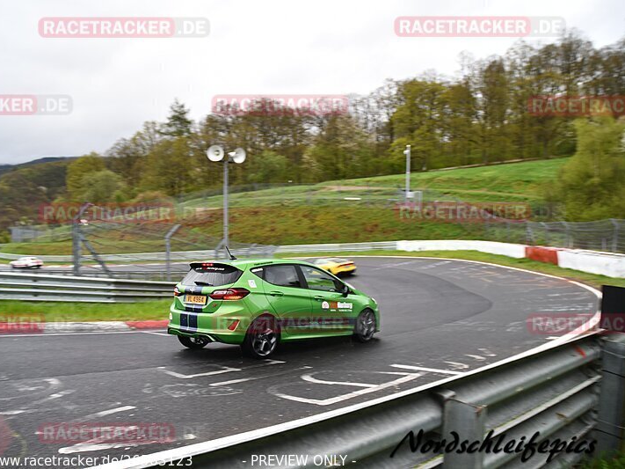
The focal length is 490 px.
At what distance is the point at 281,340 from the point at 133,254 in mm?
9847

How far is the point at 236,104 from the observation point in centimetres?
7321

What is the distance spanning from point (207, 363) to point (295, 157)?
7156cm

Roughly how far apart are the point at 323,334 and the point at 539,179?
6372cm

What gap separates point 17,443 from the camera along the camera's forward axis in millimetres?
4329

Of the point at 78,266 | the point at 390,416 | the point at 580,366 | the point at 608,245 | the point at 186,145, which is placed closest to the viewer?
the point at 390,416

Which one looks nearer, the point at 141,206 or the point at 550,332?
the point at 550,332

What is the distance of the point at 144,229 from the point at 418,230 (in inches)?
1259

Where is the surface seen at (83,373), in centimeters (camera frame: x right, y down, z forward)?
(-323, 195, 681)

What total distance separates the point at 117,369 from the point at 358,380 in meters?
3.51

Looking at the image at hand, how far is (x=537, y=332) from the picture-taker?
10.9 m

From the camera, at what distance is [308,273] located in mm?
9173

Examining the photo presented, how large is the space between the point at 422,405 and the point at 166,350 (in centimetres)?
690

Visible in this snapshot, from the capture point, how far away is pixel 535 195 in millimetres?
58103

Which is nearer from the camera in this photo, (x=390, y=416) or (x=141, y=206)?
(x=390, y=416)

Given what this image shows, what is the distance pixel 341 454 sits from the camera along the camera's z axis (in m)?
2.10

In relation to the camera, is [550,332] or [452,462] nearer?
[452,462]

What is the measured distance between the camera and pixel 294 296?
8.56m

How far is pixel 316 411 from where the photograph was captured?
5.50 m

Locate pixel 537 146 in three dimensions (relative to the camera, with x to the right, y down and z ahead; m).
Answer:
(35.41, -13.85, 78.28)

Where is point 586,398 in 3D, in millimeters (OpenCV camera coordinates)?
(2333, 1392, 4243)

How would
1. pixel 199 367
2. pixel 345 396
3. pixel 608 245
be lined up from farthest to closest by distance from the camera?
1. pixel 608 245
2. pixel 199 367
3. pixel 345 396

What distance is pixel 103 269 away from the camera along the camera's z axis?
14702 millimetres
